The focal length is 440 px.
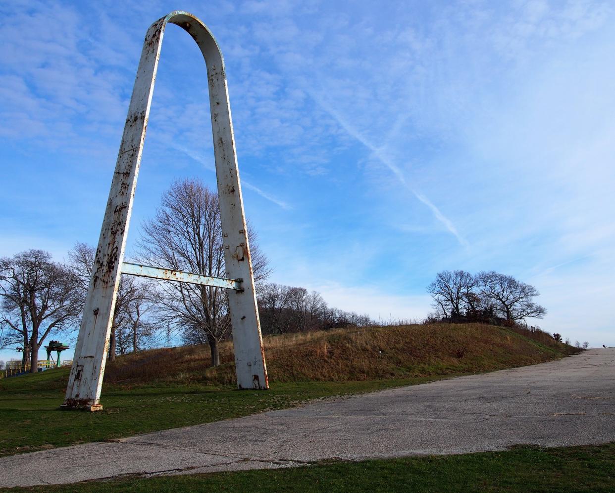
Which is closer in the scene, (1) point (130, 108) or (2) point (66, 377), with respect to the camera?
(1) point (130, 108)

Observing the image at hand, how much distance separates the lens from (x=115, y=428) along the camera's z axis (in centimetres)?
743

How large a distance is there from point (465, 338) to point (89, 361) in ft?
80.1

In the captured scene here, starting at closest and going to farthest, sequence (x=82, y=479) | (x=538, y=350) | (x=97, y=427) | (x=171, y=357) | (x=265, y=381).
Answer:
(x=82, y=479) < (x=97, y=427) < (x=265, y=381) < (x=171, y=357) < (x=538, y=350)

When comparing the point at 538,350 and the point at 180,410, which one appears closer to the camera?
the point at 180,410

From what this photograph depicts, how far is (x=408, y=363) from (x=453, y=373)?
225cm

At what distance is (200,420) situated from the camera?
8.36 meters

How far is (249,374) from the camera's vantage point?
13547 mm

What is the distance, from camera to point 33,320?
119 feet

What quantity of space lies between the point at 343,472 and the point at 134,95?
34.4 feet

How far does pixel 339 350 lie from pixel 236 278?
10.7 meters

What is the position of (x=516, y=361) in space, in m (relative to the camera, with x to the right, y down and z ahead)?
(12.37, 6.79, 26.08)

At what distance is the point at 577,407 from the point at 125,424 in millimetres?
7755

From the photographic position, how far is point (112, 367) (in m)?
26.0

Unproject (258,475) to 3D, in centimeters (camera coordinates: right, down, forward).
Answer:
(-47, 219, 421)

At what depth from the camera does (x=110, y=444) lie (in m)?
6.18

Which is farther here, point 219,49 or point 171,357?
point 171,357

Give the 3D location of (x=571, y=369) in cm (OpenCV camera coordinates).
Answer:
(1083, 506, 1808)

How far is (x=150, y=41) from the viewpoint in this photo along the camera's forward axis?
11.8 metres

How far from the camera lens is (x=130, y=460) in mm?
5113

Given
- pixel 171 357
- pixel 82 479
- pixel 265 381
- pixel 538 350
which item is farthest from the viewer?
pixel 538 350

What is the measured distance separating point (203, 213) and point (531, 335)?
33611 millimetres

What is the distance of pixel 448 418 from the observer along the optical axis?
704 centimetres
